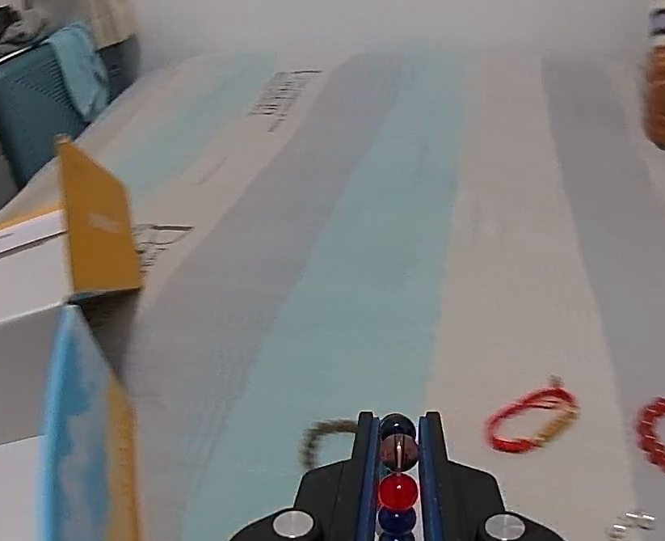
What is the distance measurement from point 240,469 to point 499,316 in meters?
0.256

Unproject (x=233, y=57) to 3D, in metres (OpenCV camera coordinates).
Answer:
(-0.265, -0.540, 1.171)

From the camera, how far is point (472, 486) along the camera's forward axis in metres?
0.083

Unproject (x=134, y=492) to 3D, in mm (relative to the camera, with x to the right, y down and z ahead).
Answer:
(-149, 156, 317)

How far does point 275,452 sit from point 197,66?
1090mm

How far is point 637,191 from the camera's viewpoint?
593 millimetres

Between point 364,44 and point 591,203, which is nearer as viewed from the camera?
point 591,203

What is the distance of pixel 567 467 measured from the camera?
0.289 metres

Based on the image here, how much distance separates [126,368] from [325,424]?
0.670 feet

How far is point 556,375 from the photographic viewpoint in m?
0.355

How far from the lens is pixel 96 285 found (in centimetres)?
37.1

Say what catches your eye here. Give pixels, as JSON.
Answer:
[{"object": "multicolour bead bracelet", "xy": [397, 500]}, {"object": "red cord bracelet", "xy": [532, 424]}]

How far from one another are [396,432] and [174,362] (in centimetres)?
35.6

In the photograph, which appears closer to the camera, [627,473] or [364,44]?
[627,473]

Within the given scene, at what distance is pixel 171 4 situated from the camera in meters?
1.153

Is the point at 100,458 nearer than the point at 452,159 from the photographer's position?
Yes

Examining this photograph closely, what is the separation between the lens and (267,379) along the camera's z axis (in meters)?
0.396

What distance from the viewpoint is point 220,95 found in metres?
1.023
